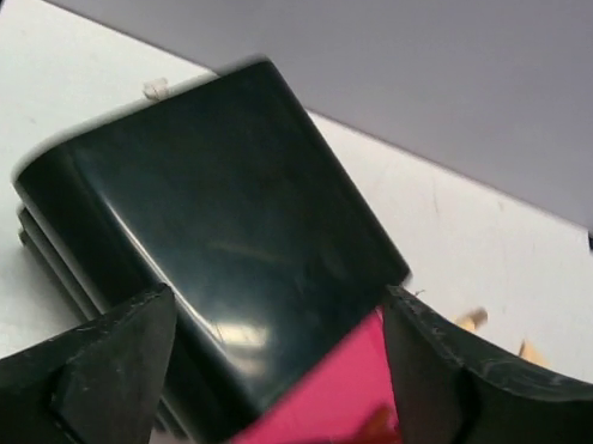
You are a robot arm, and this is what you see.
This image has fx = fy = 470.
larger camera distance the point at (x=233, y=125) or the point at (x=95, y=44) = point at (x=95, y=44)
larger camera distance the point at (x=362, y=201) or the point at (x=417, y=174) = point at (x=417, y=174)
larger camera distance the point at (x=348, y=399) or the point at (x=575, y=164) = point at (x=575, y=164)
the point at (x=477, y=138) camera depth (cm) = 59.4
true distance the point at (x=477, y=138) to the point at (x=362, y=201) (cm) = 32.4
